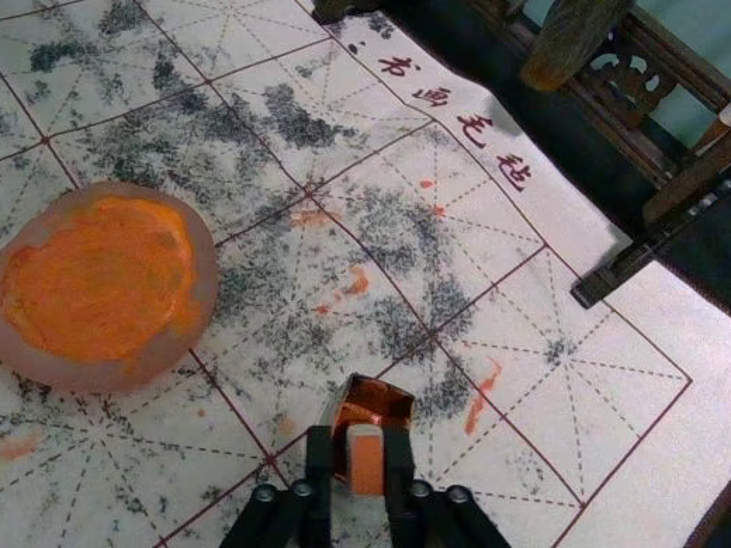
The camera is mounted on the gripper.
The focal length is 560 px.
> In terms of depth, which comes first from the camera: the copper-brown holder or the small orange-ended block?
small orange-ended block
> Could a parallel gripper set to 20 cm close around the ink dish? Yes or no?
Yes
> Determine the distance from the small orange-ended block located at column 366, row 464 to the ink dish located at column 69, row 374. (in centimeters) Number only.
13.3
